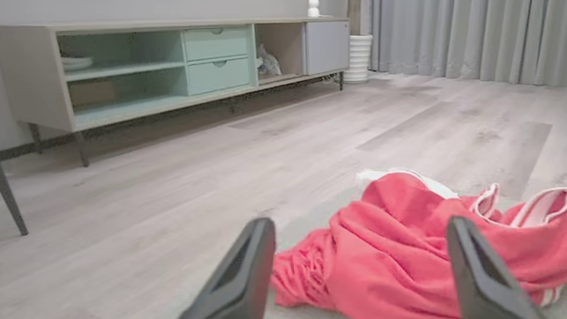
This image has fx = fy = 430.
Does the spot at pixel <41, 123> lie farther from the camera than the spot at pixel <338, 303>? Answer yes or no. yes
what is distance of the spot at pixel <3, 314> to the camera The spot at pixel <3, 314> sits about 96.0cm away.
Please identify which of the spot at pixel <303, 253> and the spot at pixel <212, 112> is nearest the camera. That would be the spot at pixel <303, 253>.
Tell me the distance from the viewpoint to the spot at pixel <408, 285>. Estimated at 25.3cm.
